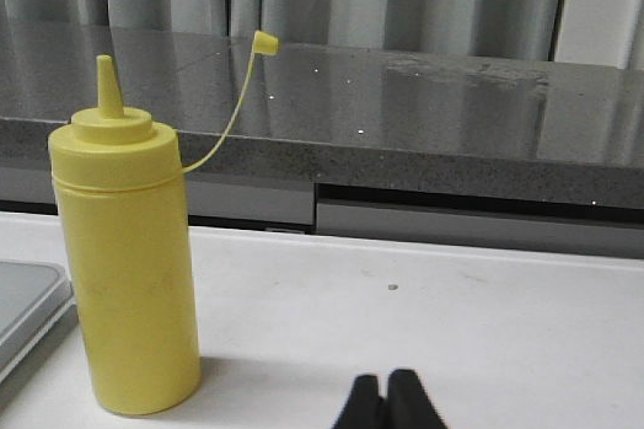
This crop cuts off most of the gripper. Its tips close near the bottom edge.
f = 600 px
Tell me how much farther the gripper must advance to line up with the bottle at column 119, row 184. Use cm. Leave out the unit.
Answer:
18.9
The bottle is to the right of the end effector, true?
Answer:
no
